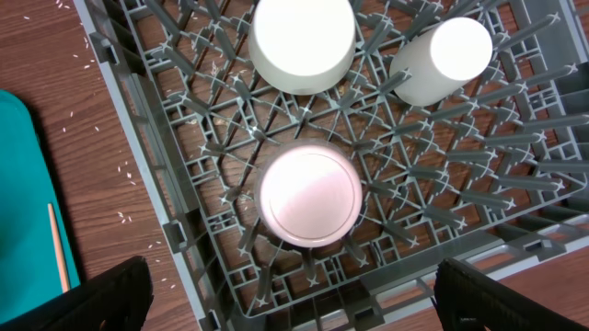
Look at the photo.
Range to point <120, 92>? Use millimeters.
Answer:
273 mm
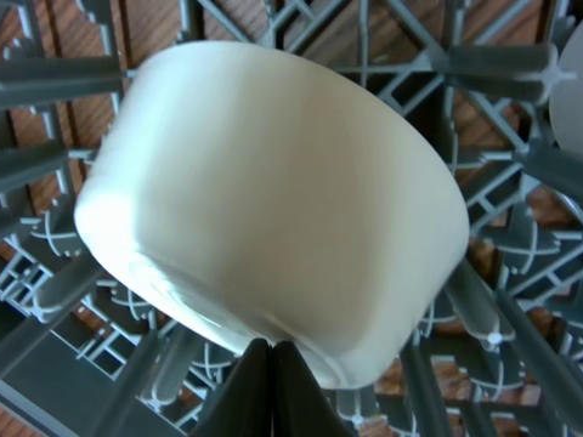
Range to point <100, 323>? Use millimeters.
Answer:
240 mm
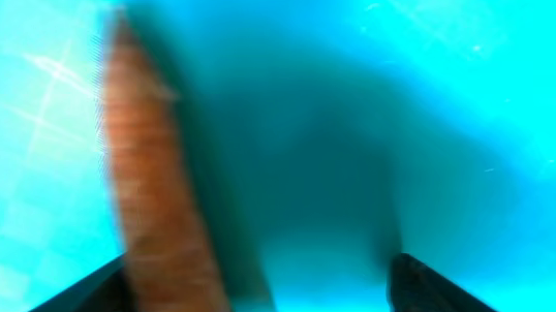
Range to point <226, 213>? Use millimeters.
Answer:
84 mm
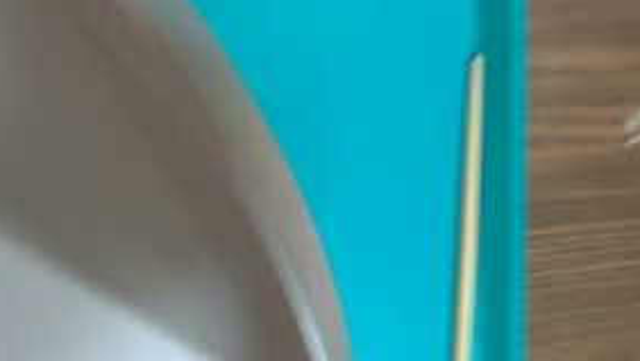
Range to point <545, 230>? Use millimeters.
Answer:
346 mm
